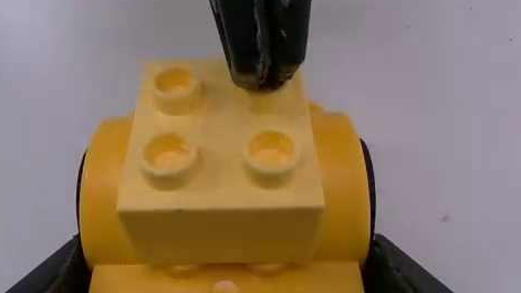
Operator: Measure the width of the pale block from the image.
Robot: I'd say 3.1 cm.
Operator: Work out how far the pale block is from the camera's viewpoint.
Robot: It's roughly 6.8 cm from the lens.
